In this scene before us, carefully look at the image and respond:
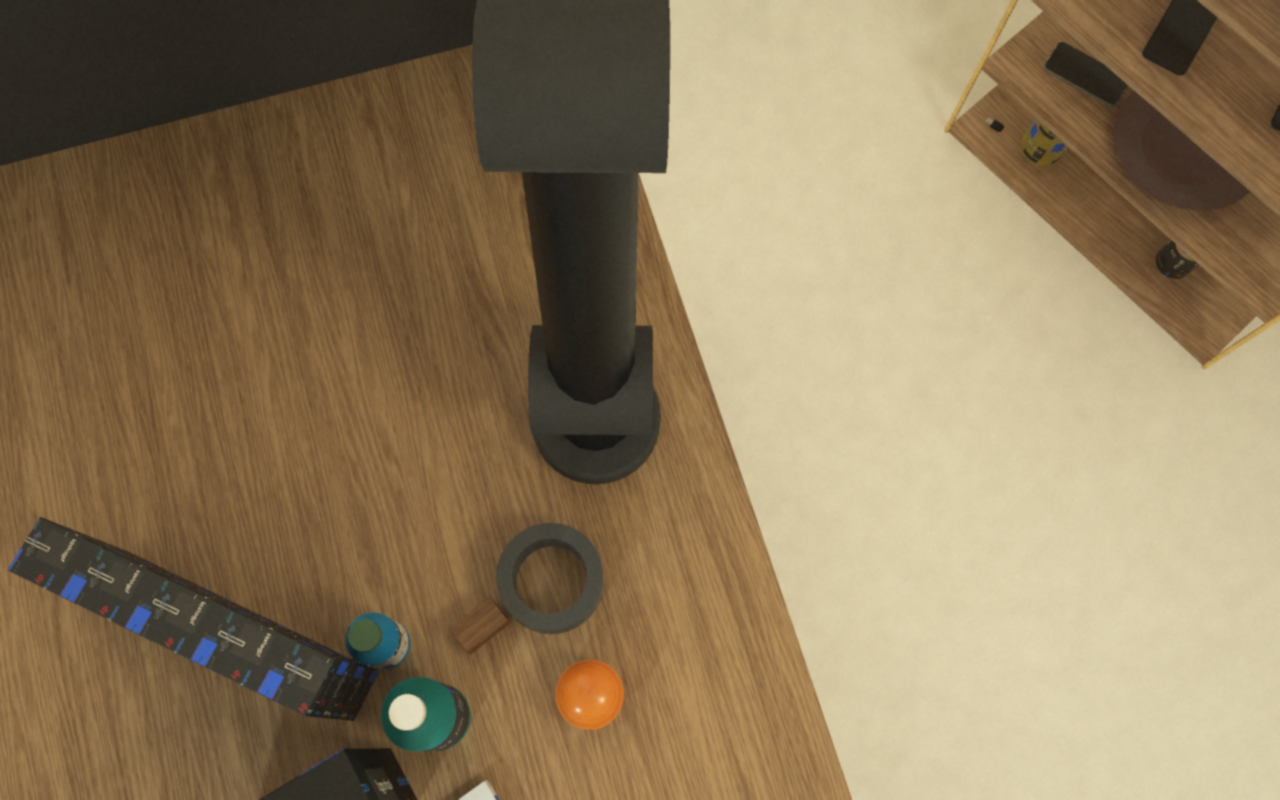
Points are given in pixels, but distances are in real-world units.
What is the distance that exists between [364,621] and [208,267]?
1.580 ft

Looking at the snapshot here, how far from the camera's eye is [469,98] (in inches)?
54.76

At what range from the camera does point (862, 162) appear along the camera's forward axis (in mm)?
2300

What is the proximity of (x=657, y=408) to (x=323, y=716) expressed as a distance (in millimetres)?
456

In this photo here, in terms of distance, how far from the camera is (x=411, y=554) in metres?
1.233

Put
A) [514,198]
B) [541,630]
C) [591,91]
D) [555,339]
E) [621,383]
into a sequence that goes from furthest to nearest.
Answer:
[514,198] > [541,630] > [621,383] > [555,339] > [591,91]

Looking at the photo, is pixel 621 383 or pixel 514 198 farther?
pixel 514 198

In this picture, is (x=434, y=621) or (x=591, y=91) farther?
(x=434, y=621)

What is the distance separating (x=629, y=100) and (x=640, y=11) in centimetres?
5.7

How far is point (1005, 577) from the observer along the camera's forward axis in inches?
81.38

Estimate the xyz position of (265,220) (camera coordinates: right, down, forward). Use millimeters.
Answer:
(-433, -208, 1342)

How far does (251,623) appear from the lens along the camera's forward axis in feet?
3.350

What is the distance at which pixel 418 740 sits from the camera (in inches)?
41.06

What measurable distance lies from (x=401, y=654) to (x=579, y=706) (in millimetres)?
191

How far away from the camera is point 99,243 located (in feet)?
4.367

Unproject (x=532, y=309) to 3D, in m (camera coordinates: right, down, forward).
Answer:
(-0.122, -0.103, 1.314)

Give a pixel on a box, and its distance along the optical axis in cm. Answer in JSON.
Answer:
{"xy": [194, 622], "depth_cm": 102.1}

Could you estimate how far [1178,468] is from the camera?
6.983 feet
